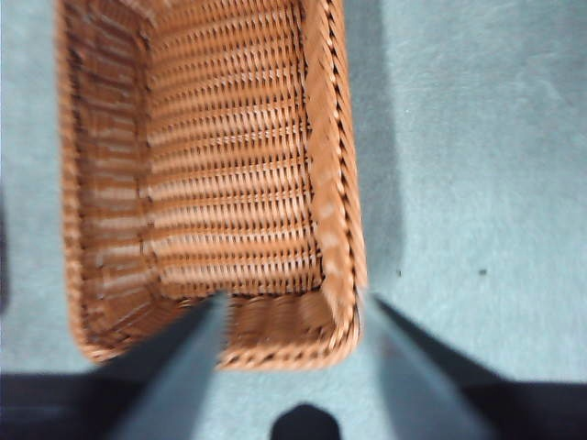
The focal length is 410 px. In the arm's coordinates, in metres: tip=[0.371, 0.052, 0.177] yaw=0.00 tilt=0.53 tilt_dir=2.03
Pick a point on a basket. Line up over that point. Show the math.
Basket: pixel (212, 175)
Spot straight below the gripper: (341, 282)
Offset right in the image ~ -0.104 m
Offset up in the image ~ 0.073 m
Image right, in the arm's axes = (cos(yaw), sin(yaw)) = (cos(0.00), sin(0.00)) = (1.000, 0.000)
Image up, in the arm's axes = (-sin(yaw), cos(yaw)) = (0.000, 1.000)
Move = offset right * image right + offset up * image up = -0.104 * (1.000, 0.000) + 0.073 * (0.000, 1.000) = (-0.104, 0.073) m
Goal = tip + move = (0.371, 0.052) + (-0.104, 0.073) = (0.267, 0.125) m
Distance to move = sqrt((-0.104)**2 + 0.073**2) = 0.127 m
Already lined up (within 0.02 m)? 0.127 >= 0.02, so no
